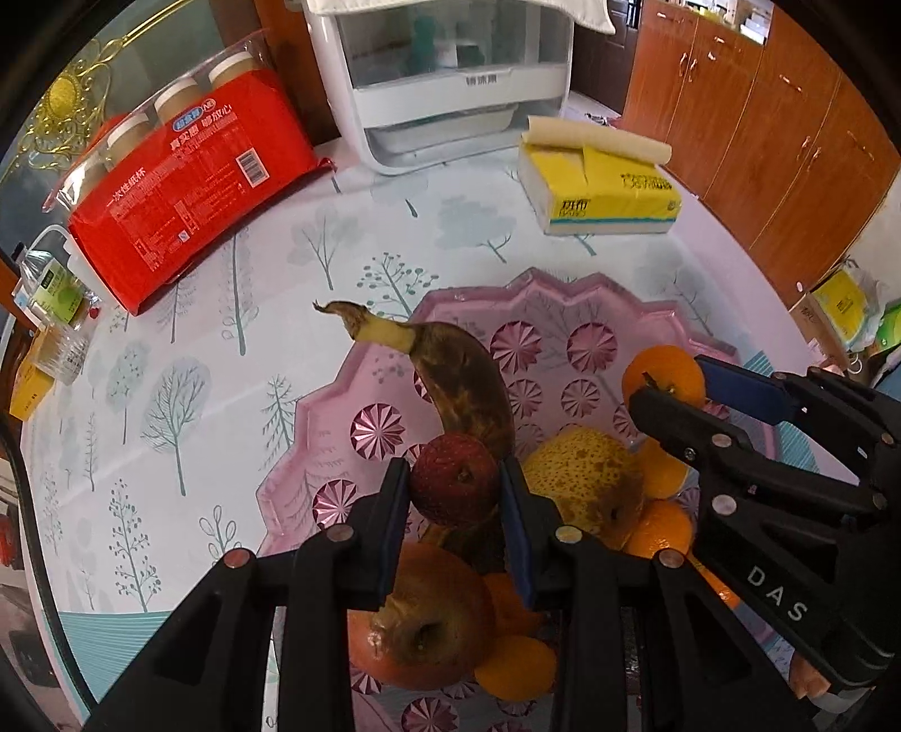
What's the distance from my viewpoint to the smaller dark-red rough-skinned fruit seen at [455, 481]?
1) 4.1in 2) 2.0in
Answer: 1
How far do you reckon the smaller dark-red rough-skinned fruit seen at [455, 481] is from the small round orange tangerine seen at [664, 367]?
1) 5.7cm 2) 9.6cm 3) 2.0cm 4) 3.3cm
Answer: 2
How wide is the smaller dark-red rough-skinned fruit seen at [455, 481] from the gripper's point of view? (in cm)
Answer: 2.9cm.
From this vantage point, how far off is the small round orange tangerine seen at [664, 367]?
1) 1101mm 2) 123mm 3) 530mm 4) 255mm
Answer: 2
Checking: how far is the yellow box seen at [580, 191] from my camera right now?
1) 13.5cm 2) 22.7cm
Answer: 2
